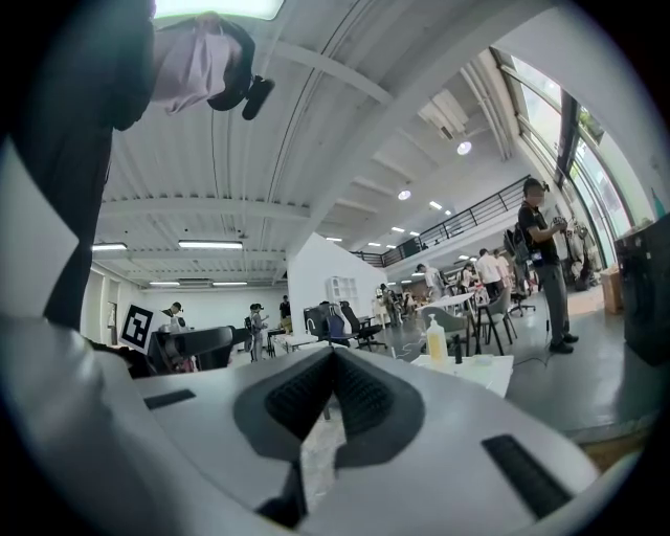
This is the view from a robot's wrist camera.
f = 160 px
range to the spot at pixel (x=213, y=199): 6 feet.
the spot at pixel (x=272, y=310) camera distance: 17 feet.
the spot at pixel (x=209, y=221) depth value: 7 feet.
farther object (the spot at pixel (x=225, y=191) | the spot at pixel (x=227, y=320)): The spot at pixel (x=227, y=320).
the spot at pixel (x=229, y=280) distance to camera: 16 feet.
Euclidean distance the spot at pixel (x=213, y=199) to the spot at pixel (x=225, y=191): 1 foot.
